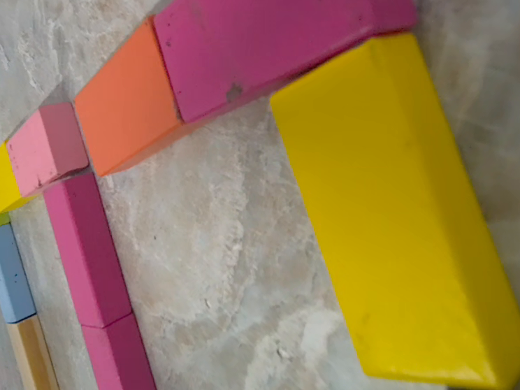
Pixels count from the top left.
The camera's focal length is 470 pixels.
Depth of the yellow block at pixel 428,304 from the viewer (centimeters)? Roughly 8 centimeters from the viewpoint.
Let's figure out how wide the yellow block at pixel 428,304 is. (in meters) Approximately 0.03 meters.
